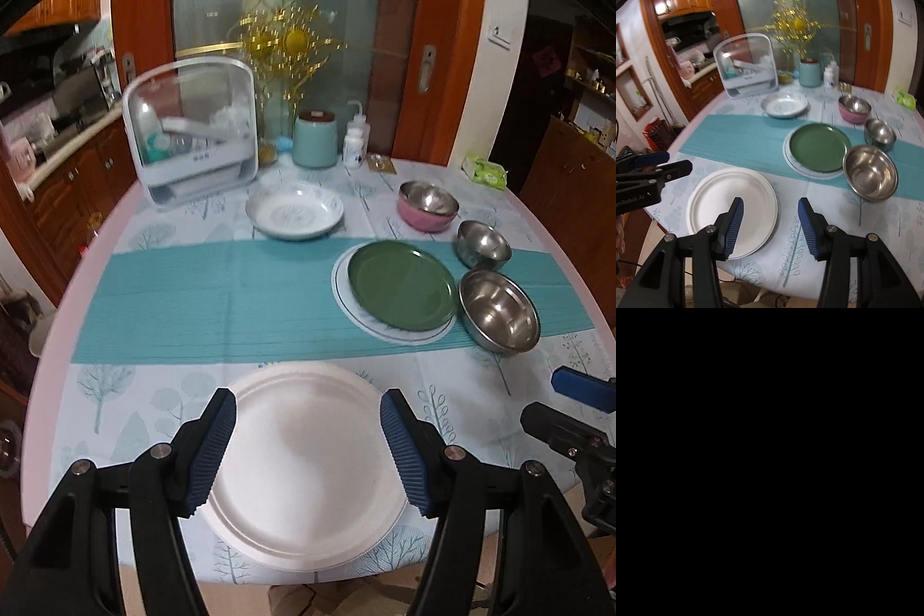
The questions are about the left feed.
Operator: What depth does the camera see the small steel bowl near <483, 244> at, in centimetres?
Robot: Roughly 47.0 cm.
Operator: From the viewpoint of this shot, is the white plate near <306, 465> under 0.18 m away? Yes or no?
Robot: No.
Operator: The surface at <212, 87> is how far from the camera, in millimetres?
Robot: Roughly 442 mm.
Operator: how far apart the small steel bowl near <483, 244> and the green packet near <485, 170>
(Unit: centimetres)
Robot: Roughly 44.6 cm.
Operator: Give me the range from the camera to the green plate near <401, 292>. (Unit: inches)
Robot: Roughly 16.6 in.
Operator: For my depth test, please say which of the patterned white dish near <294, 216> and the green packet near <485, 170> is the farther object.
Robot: The green packet.
